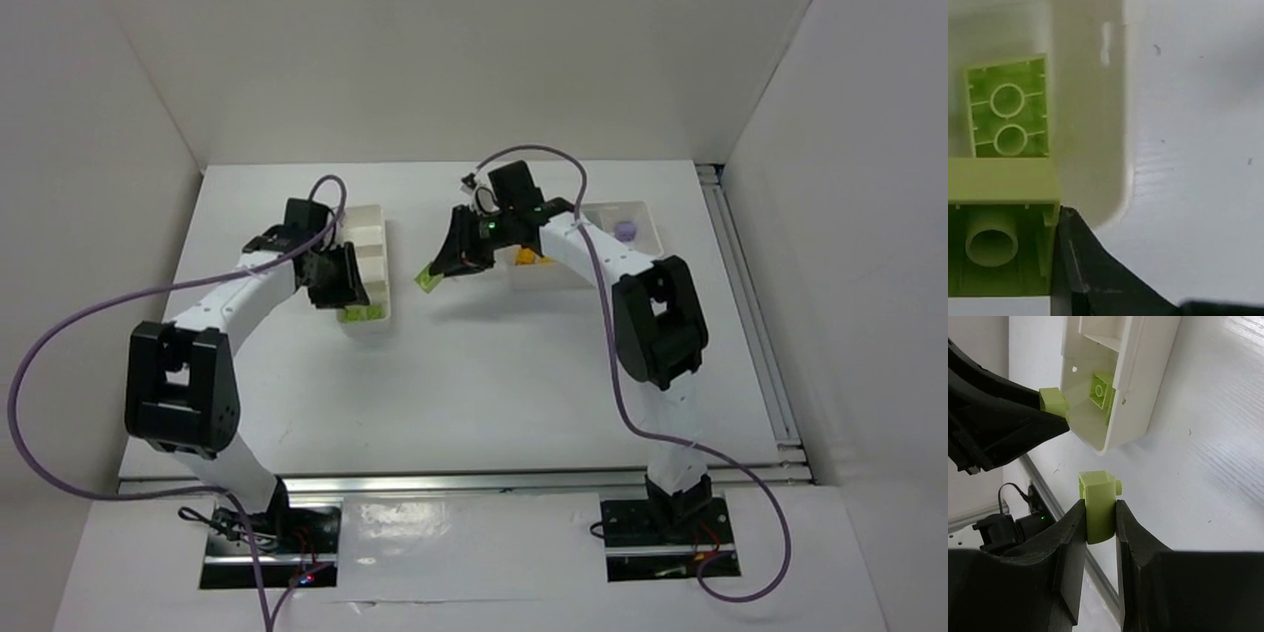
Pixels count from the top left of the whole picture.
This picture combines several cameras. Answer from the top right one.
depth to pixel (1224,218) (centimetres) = 29.9
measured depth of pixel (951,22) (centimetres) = 19.2
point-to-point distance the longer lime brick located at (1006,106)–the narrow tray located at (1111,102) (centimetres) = 4.1
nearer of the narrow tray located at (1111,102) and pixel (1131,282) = pixel (1131,282)
